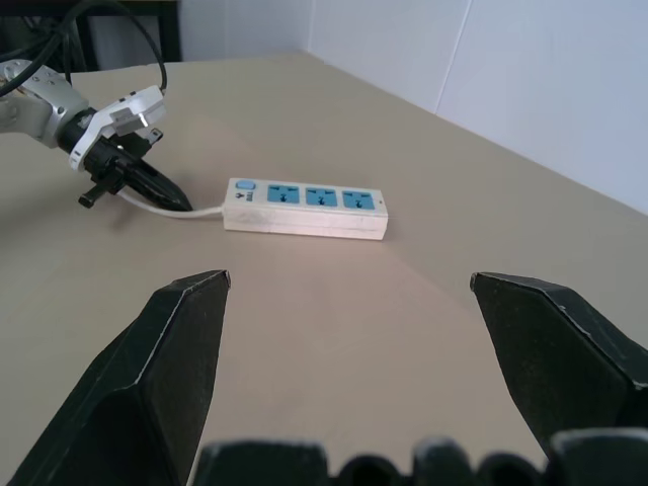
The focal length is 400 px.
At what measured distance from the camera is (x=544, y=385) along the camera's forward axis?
0.245ft

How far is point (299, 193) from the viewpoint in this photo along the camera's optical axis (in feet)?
1.396

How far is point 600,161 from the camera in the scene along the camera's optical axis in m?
0.619

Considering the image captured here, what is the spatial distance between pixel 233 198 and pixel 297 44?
0.745 metres

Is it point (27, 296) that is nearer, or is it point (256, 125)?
point (27, 296)

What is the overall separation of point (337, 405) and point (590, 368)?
0.242m

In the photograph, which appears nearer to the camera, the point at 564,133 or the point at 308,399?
the point at 308,399

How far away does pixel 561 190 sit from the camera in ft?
1.948

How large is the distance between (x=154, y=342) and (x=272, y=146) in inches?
20.46

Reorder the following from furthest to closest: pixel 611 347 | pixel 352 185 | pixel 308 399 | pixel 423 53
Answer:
pixel 423 53 > pixel 352 185 > pixel 308 399 > pixel 611 347

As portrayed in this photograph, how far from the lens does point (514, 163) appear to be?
25.34 inches

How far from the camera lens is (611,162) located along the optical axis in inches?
23.96

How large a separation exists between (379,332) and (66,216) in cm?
32.1

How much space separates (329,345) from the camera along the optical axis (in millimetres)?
321

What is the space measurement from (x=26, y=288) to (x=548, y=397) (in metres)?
0.376

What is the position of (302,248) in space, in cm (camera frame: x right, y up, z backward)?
(-1.6, -0.8, -40.7)

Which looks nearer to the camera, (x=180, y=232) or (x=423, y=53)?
(x=180, y=232)

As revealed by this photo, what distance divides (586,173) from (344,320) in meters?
0.533

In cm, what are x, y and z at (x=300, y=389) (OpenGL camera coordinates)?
(-1.3, -10.7, -28.9)

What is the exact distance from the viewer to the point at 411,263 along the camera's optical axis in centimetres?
41.4

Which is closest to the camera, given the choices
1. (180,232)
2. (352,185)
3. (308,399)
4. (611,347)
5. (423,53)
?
(611,347)

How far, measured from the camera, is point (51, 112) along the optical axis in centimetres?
36.8

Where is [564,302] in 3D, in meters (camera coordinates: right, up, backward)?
(0.045, -0.011, -0.072)
